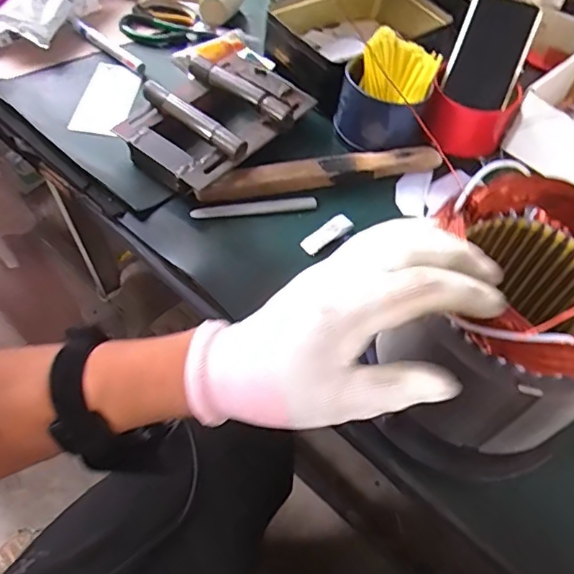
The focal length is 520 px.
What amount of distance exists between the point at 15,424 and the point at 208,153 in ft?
1.14

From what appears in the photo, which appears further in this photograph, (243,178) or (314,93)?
(314,93)

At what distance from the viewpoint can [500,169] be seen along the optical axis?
35.9cm

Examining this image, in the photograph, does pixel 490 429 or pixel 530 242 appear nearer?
pixel 490 429

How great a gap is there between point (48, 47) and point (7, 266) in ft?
0.97

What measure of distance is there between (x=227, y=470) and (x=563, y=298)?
16.37 inches

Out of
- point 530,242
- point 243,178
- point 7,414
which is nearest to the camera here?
point 7,414

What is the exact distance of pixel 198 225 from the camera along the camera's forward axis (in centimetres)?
55.4

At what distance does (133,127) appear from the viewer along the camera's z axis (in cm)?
58.1

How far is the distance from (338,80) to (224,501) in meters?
0.50

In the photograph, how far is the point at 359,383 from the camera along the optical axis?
0.858 ft

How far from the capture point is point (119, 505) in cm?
48.6

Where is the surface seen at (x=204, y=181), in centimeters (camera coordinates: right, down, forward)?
(-8.6, -11.0, 54.4)

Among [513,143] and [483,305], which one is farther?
[513,143]

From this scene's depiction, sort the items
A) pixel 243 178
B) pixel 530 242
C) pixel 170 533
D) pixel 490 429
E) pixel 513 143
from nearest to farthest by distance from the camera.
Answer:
1. pixel 490 429
2. pixel 530 242
3. pixel 170 533
4. pixel 243 178
5. pixel 513 143

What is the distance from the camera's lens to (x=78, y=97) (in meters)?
0.66

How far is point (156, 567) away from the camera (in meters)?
0.46

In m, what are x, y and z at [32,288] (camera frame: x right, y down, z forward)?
(-0.352, 0.001, 0.719)

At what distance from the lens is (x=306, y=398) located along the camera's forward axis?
268 mm

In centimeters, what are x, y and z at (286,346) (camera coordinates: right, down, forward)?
(0.0, 3.0, 26.5)

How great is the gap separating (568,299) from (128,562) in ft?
1.38

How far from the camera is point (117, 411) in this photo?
0.984 ft

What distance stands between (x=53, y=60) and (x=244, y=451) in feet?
1.82
